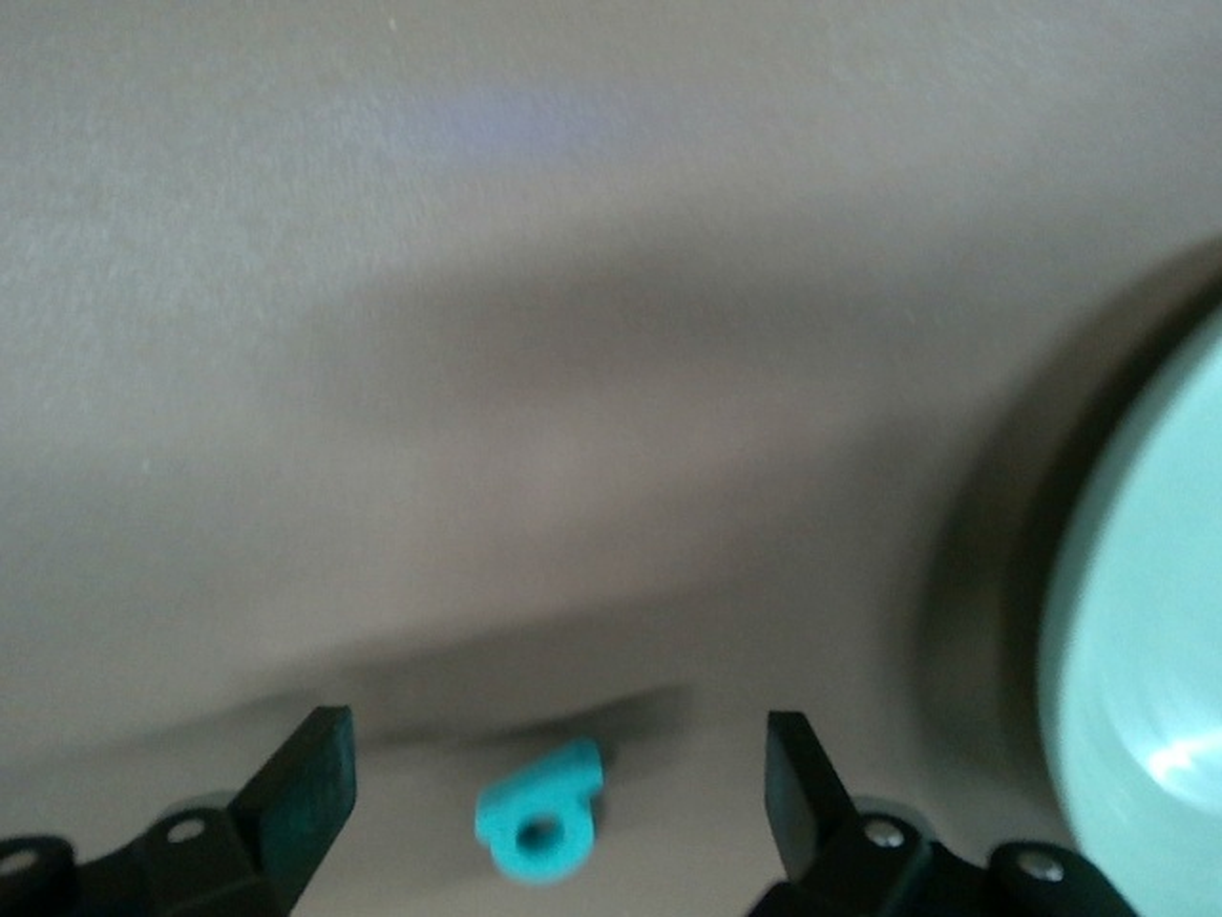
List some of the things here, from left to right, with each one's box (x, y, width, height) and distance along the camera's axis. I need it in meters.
- turquoise plastic ring part: [475, 739, 128, 146]; 0.175 m
- light turquoise bowl: [1039, 309, 183, 608]; 0.176 m

